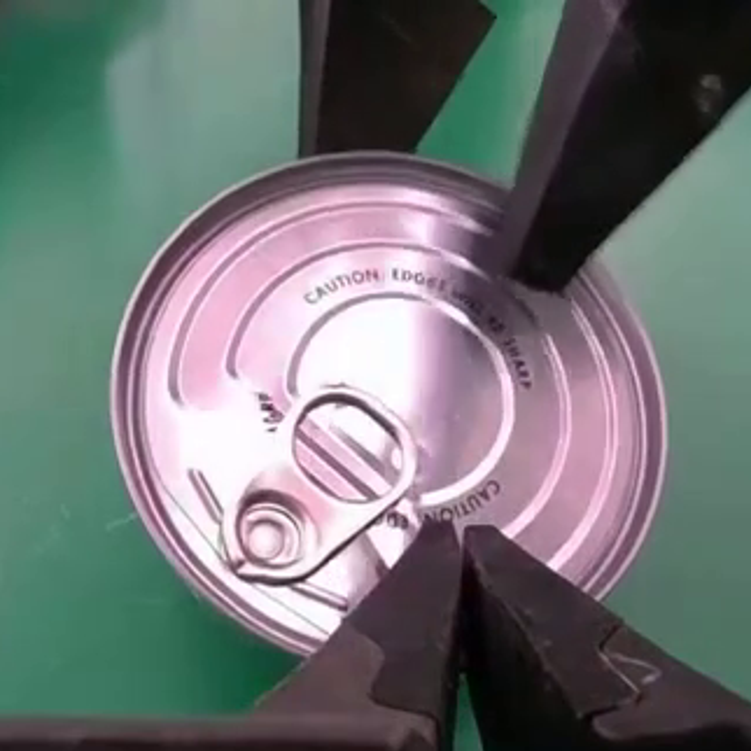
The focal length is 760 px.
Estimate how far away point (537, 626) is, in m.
0.074
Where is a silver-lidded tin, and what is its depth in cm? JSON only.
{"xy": [362, 392], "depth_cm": 11.1}
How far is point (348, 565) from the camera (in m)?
0.102
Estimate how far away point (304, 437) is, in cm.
10.9
